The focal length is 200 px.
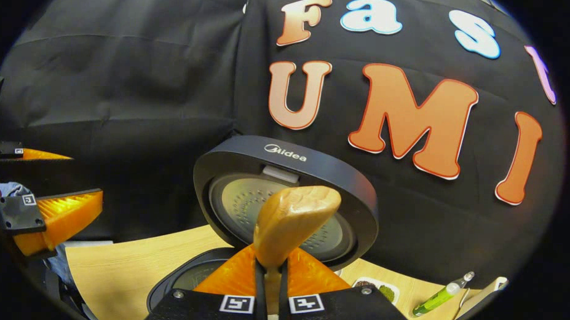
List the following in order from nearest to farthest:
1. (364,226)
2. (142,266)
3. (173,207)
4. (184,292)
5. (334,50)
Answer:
(184,292) → (364,226) → (142,266) → (334,50) → (173,207)

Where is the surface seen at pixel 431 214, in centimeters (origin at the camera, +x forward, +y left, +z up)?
(45.2, -44.6, -18.8)

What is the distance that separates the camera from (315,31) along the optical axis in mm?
612

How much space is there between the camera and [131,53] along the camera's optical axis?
0.525 m

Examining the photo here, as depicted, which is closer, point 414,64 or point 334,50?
point 414,64

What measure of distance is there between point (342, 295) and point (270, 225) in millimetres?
52

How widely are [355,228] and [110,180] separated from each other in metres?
0.993

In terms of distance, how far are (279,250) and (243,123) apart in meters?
0.903

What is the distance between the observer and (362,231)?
0.156m

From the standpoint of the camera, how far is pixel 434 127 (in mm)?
436

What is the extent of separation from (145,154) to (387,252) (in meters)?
1.090

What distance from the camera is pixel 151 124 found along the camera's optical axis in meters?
0.722

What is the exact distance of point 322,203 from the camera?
3.47 inches

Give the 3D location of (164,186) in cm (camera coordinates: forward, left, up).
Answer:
(88.2, 62.6, -16.3)

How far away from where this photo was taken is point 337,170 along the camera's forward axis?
15.0 centimetres

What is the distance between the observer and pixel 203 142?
94.4 cm

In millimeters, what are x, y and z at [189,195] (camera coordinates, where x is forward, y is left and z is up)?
(1027, 548, -240)

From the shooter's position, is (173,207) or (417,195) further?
(173,207)

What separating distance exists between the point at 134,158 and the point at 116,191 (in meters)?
0.221

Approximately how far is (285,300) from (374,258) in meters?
0.675

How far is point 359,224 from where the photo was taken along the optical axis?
0.152 metres

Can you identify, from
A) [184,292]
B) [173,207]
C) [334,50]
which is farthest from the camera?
[173,207]
